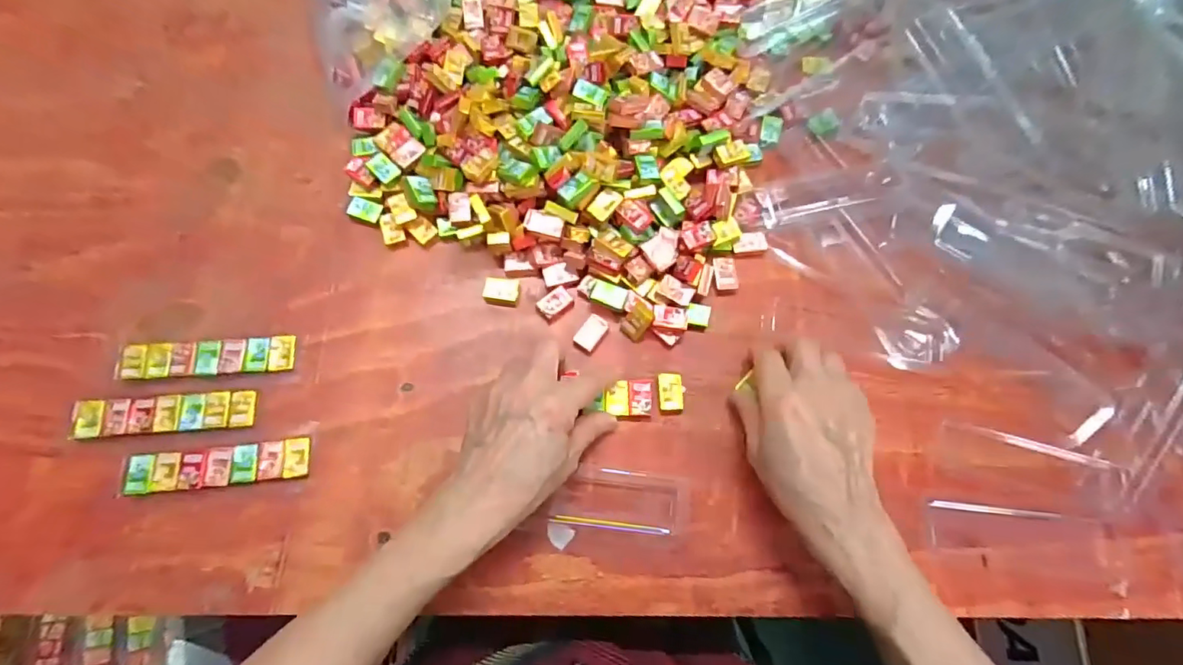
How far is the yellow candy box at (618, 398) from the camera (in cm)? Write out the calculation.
Edges: (618, 380), (618, 417)
True span: about 2.7 cm
Span in the image = 417 - 380 = 37 px
Focal length: about 530 px
Distance from the camera = focal length * true span / span in the image = 530 * 2.7 / 37 = 38.7 cm
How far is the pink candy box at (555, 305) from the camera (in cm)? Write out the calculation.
Edges: (539, 314), (569, 290)
True span: about 2.8 cm
Span in the image = sqrt((569 - 539)^2 + (314 - 290)^2) = 38 px
Distance from the camera = focal length * true span / span in the image = 530 * 2.8 / 38 = 39.1 cm
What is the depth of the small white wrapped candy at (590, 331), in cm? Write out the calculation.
Edges: (602, 317), (579, 348)
True span: about 2.8 cm
Span in the image = sqrt((602 - 579)^2 + (348 - 317)^2) = 39 px
Distance from the camera = focal length * true span / span in the image = 530 * 2.8 / 39 = 38.1 cm
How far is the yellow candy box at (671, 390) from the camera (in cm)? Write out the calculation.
Edges: (670, 372), (670, 413)
True span: about 2.9 cm
Span in the image = 413 - 372 = 41 px
Distance from the camera = focal length * true span / span in the image = 530 * 2.9 / 41 = 37.5 cm
